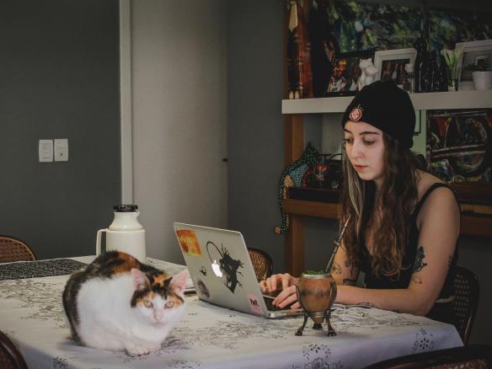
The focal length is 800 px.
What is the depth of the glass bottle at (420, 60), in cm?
377.1
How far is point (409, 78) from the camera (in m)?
3.842
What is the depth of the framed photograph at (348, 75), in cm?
419.1
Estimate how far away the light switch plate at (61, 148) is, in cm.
468.4
